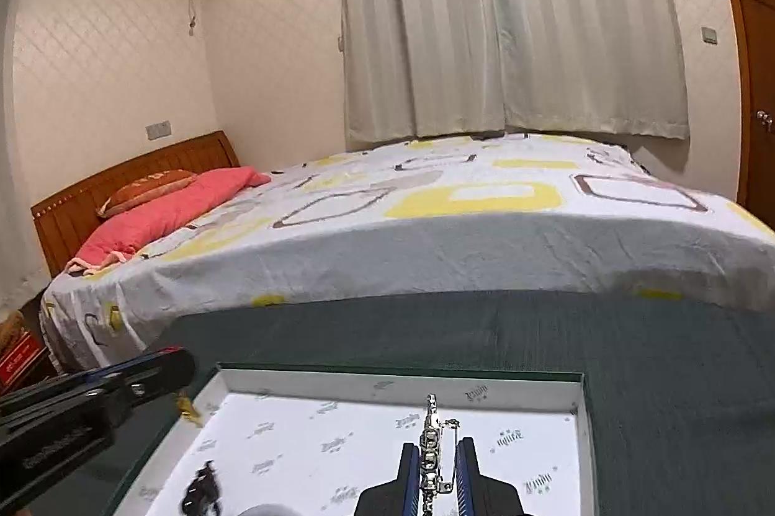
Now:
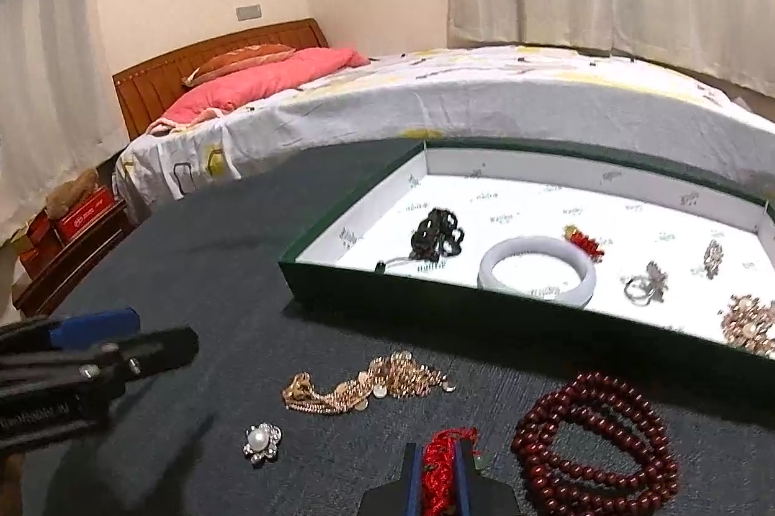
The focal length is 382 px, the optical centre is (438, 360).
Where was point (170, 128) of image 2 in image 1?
[83, 269]
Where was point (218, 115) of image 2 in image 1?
[120, 260]
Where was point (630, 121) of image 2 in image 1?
[465, 255]
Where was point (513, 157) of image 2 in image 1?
[289, 376]
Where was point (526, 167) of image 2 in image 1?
[303, 385]
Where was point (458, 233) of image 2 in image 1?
[219, 497]
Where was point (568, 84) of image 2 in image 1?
[398, 223]
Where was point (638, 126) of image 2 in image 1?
[475, 259]
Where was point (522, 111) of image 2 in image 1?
[353, 266]
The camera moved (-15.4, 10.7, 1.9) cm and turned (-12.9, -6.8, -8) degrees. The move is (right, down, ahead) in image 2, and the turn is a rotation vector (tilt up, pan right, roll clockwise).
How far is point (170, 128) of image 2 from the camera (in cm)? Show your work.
Match in image 1: (83, 269)
Lens distortion: too large to triangulate
Depth ≈ 85.2 cm
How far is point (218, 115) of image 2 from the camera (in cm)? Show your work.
Match in image 1: (120, 260)
Lens distortion: too large to triangulate
Depth ≈ 80.3 cm
